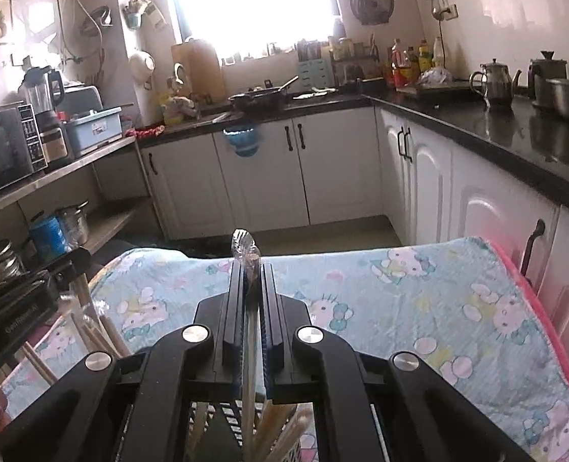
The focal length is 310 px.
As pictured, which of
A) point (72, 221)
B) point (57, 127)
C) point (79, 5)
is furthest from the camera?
point (79, 5)

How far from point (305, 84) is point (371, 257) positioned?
1.605 m

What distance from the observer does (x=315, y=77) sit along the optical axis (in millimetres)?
1794

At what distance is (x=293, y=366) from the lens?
76mm

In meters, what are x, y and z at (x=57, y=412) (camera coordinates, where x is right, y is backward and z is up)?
(-0.049, -0.047, -0.044)

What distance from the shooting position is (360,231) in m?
1.597

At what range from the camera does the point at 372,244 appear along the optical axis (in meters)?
1.483

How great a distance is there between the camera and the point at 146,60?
1.615 meters

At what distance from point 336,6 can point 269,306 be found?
2199 millimetres

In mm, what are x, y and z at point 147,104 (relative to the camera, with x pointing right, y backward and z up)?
(-885, -1757, 812)

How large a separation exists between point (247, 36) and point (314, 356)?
7.217 ft

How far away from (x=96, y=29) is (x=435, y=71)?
1.969 meters

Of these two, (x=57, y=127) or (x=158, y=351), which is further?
(x=57, y=127)

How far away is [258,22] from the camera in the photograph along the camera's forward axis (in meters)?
1.756

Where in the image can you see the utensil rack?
(223, 420)

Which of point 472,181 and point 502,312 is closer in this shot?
point 502,312

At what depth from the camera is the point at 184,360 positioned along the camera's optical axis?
0.069 metres

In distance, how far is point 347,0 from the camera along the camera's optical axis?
1.563 m
